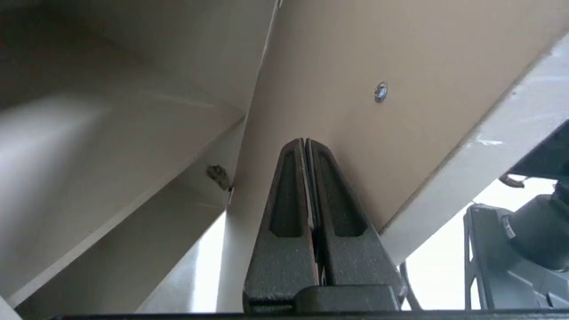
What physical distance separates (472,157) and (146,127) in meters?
0.411

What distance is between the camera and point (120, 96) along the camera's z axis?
0.438m

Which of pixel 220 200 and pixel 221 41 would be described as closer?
pixel 221 41

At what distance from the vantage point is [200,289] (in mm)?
687

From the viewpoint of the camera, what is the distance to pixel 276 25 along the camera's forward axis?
390 millimetres

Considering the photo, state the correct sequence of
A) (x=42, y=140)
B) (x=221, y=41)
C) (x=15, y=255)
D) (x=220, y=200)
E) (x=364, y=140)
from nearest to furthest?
(x=364, y=140) < (x=15, y=255) < (x=42, y=140) < (x=221, y=41) < (x=220, y=200)

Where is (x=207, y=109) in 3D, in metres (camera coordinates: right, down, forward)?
(-0.125, -0.089, 0.475)

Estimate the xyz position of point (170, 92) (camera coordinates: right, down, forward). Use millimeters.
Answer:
(-190, -120, 482)

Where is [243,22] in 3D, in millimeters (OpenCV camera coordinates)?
(-58, -202, 411)

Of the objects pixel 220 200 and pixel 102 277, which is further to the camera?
pixel 220 200

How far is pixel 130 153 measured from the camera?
36.7cm

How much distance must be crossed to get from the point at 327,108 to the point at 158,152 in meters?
0.287

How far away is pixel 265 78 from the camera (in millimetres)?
390

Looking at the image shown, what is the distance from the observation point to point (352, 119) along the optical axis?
0.138m

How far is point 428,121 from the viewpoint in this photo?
0.095 meters

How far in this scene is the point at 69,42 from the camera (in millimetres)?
497

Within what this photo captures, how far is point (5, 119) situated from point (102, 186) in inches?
6.33

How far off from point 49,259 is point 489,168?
0.329 meters

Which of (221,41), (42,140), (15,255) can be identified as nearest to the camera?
(15,255)

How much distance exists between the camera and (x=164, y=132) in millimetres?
412

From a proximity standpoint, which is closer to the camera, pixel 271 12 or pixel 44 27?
pixel 271 12

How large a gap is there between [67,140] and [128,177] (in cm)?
9.3

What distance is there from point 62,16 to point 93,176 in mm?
415
